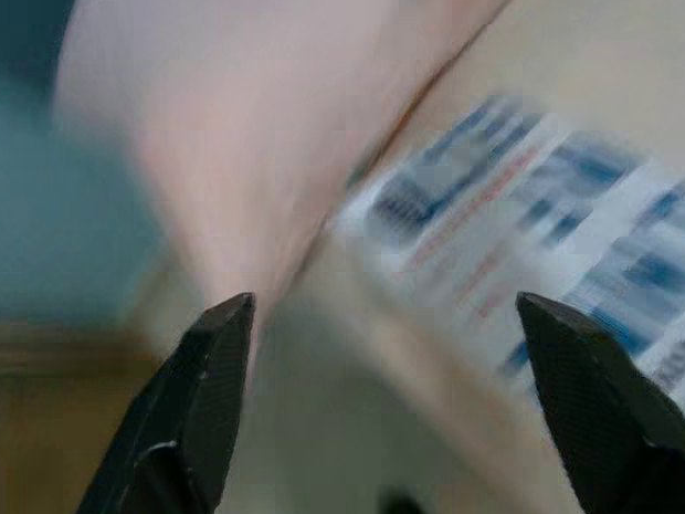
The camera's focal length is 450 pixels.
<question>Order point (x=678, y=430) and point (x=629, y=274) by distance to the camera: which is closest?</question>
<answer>Point (x=678, y=430)</answer>
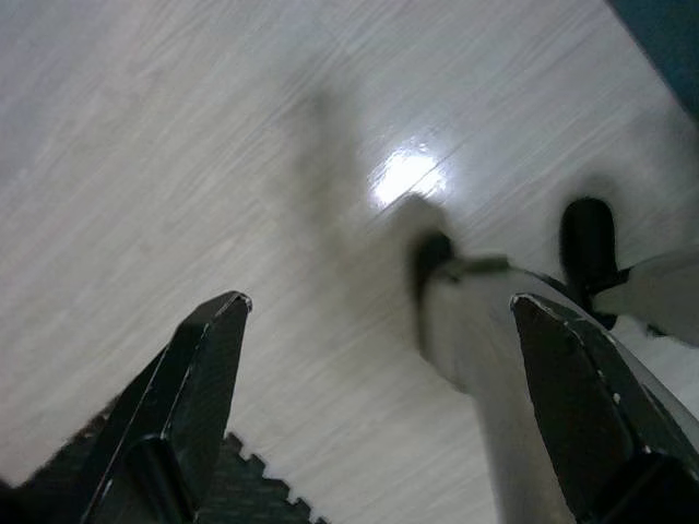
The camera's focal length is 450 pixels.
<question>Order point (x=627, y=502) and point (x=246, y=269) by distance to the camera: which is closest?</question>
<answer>Point (x=627, y=502)</answer>
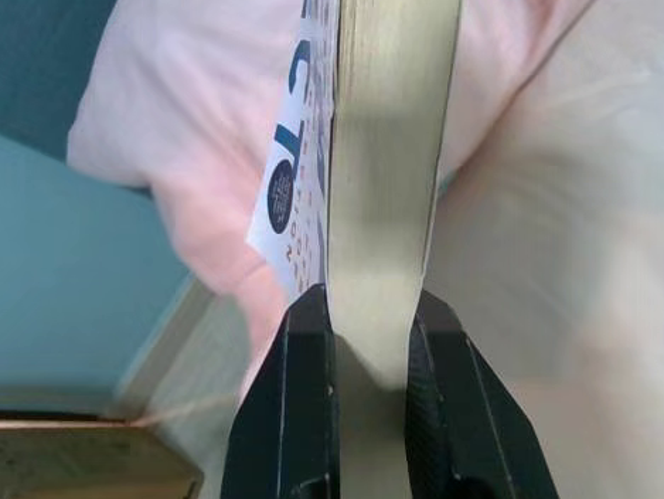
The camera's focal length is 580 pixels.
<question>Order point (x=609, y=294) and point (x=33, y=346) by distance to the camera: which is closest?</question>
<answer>Point (x=609, y=294)</answer>
